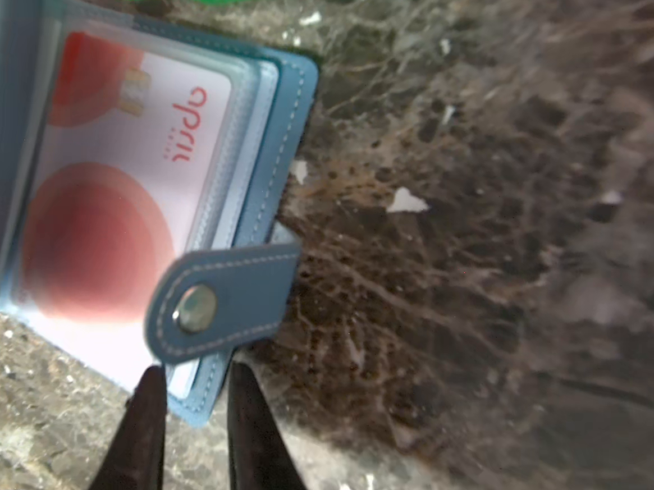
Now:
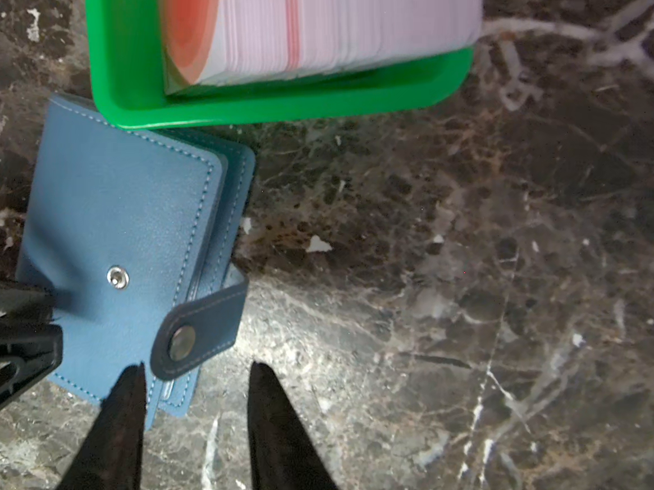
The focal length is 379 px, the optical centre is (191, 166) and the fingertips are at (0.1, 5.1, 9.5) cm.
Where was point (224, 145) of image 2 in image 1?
[272, 55]
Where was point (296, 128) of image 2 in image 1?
[380, 32]
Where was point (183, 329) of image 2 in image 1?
[197, 289]
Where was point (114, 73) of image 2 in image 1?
out of view
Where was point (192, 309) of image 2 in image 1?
[211, 262]
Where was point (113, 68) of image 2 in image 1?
out of view
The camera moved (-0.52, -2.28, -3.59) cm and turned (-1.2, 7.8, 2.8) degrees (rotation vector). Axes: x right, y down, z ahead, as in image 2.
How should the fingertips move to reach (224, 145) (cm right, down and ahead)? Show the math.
Match in image 1: (272, 55)
Lens distortion: small
Without the rotation = (272, 55) rotated by (1.2, -7.8, -2.8) degrees = (214, 46)
Parallax in y = 46 - 145 = -99 px
Pixels from centre = 46 - 166 = -120 px
Depth = (focal length · move down - pixels from centre · move ahead) / parallax = (379 · (-2.28) - (-120) · (-3.59)) / (-99) = (-864.12 - 430.8) / (-99) = -1294.92 / (-99) = 13.1 cm
Right of the camera = (x - centre x) · depth / focal length = (224 - 191) · 13.1 / 379 = 1.1 cm
Down from the camera = (y - centre y) · depth / focal length = (145 - 166) · 13.1 / 379 = -0.7 cm
Offset = (right, down, depth) - fingertips = (1.1, -0.7, 13.1) - (0.1, 5.1, 9.5) = (1.0, -5.8, 3.6) cm
Is that point where the fingertips would close? no
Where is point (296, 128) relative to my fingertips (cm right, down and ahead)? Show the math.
Match in image 1: (380, 32)
Lens distortion: small
Without the rotation = (380, 32) rotated by (1.2, -7.8, -2.8) degrees = (314, 23)
Parallax in y = 23 - 128 = -105 px
Pixels from centre = 23 - 166 = -143 px
Depth = (focal length · move down - pixels from centre · move ahead) / parallax = (379 · (-2.28) - (-143) · (-3.59)) / (-105) = (-864.12 - 513.37) / (-105) = -1377.49 / (-105) = 13.1 cm
Right of the camera = (x - centre x) · depth / focal length = (296 - 191) · 13.1 / 379 = 3.6 cm
Down from the camera = (y - centre y) · depth / focal length = (128 - 166) · 13.1 / 379 = -1.3 cm
Offset = (right, down, depth) - fingertips = (3.6, -1.3, 13.1) - (0.1, 5.1, 9.5) = (3.5, -6.4, 3.6) cm
Is that point where the fingertips would close? no
